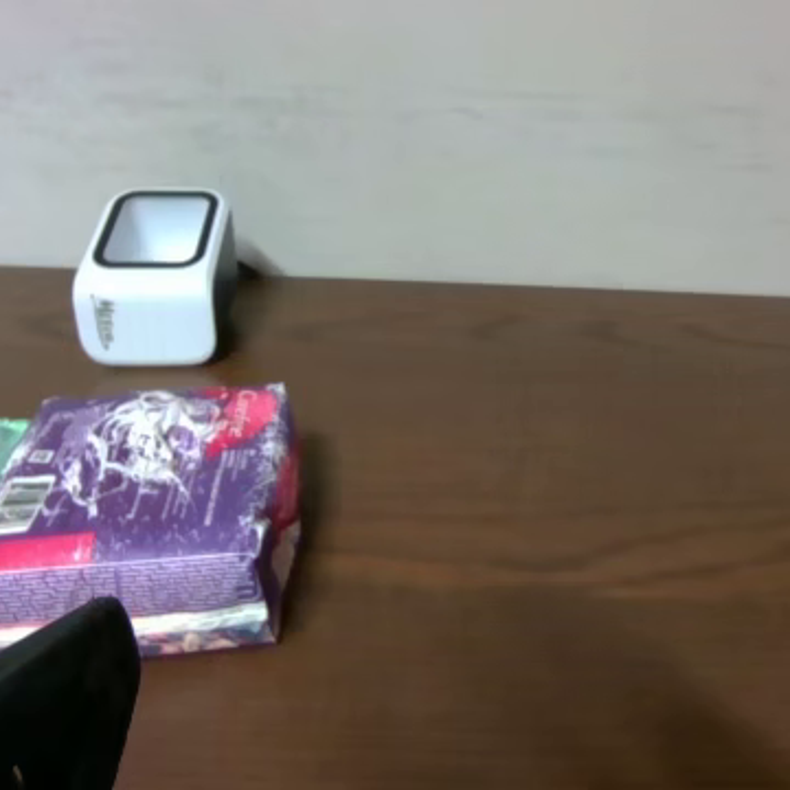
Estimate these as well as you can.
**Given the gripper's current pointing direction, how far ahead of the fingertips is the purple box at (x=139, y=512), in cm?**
Roughly 15.3 cm

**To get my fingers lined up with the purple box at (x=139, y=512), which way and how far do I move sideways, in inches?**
Left 5.1 in

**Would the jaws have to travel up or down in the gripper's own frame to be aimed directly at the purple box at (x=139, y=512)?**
Down

